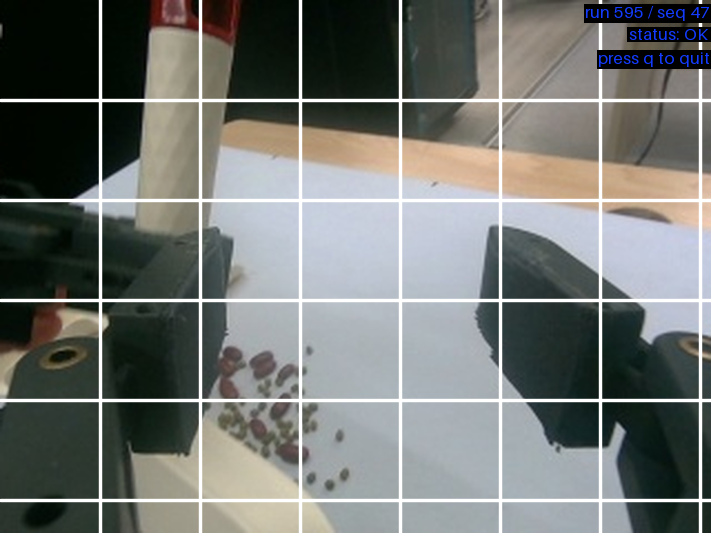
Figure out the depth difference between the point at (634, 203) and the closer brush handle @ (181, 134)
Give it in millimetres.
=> ~259 mm
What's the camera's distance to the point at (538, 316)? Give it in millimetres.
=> ~85 mm
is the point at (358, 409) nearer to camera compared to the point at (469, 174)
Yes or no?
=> Yes
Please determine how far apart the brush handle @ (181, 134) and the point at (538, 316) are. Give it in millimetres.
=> ~103 mm
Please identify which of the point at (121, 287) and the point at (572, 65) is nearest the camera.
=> The point at (121, 287)
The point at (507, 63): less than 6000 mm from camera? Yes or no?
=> Yes
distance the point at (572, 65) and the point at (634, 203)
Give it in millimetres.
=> ~2135 mm
